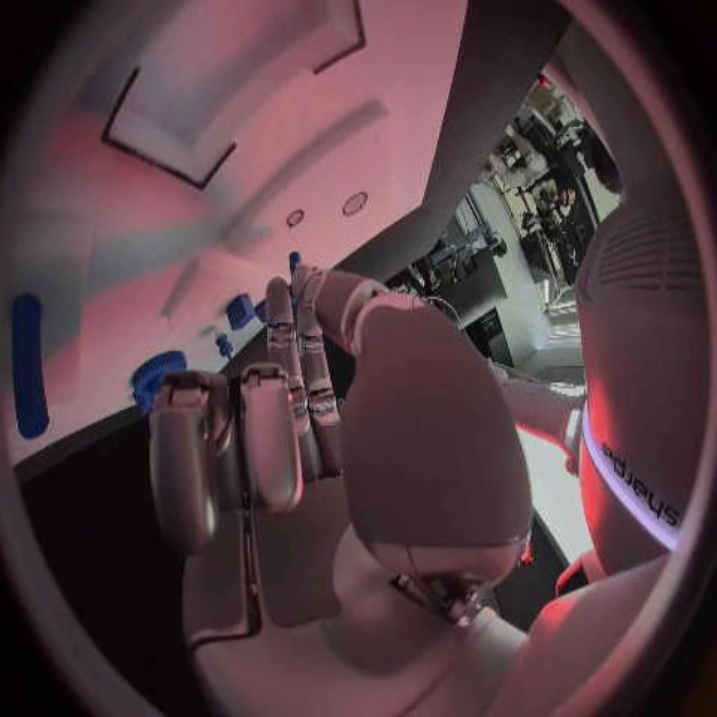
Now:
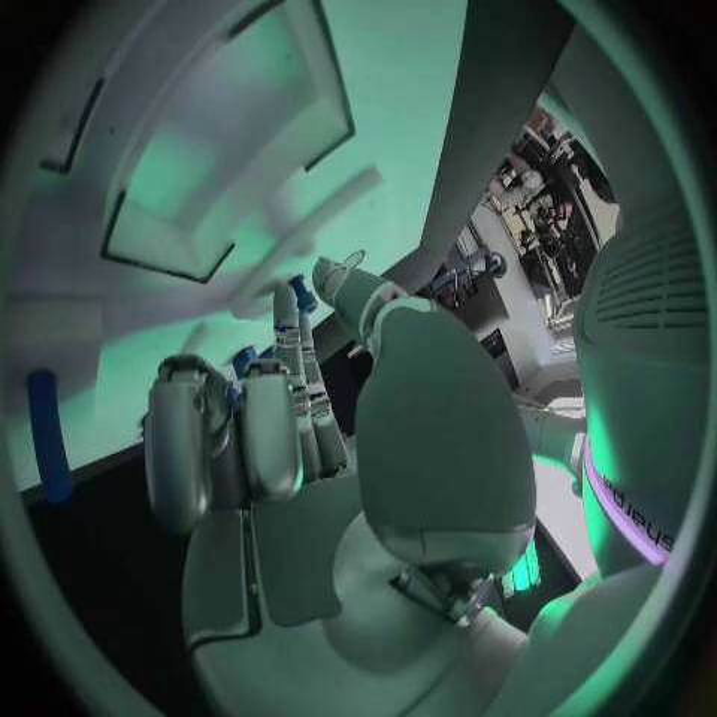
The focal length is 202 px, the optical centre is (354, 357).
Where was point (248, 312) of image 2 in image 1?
[246, 249]
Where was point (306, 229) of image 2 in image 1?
[309, 157]
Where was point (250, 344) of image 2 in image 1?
[245, 290]
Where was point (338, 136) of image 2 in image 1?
[348, 44]
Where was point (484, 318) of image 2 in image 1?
[482, 297]
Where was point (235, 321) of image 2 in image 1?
[231, 260]
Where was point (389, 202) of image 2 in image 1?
[393, 143]
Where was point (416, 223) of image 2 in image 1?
[419, 175]
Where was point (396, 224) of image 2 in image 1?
[400, 171]
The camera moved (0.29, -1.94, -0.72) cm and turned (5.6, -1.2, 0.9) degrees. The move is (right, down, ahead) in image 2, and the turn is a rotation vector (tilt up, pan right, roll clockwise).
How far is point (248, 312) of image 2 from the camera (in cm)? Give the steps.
Same point in image 1: (246, 249)
Lens distortion: too large to triangulate
Estimated depth ~ 12.9 cm
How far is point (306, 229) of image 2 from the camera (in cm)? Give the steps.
Same point in image 1: (309, 157)
Lens distortion: too large to triangulate
Estimated depth ~ 9.8 cm
